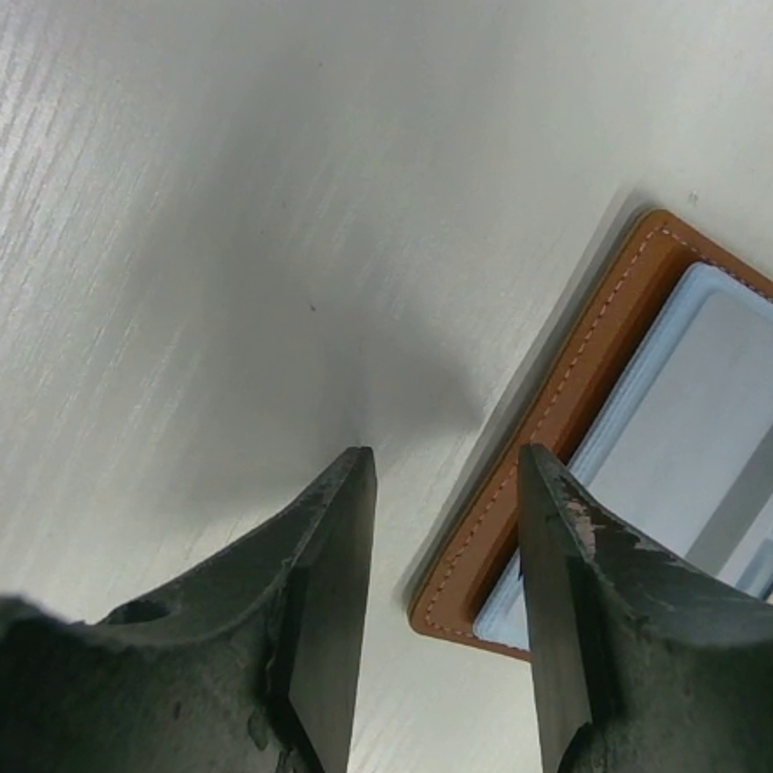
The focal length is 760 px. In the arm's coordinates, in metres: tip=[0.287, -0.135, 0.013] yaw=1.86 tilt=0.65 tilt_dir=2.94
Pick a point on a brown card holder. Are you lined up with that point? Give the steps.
Brown card holder: at (665, 246)
Going straight down, the gripper lands at: (431, 446)
Error right in the image ≈ 0.049 m
Error up in the image ≈ 0.039 m
Image right, in the arm's axes = (cos(yaw), sin(yaw)) = (cos(1.86), sin(1.86)) = (-0.285, 0.958)
Image up, in the arm's axes = (-sin(yaw), cos(yaw)) = (-0.958, -0.285)
Move = error right × image right + error up × image up = 0.049 × (-0.285, 0.958) + 0.039 × (-0.958, -0.285) = (-0.051, 0.036) m
Target = tip + move = (0.287, -0.135) + (-0.051, 0.036) = (0.236, -0.099) m
Distance to move = √((-0.051)² + 0.036²) = 0.062 m
Lined up (within 0.02 m)? 0.062 ≥ 0.02, so no
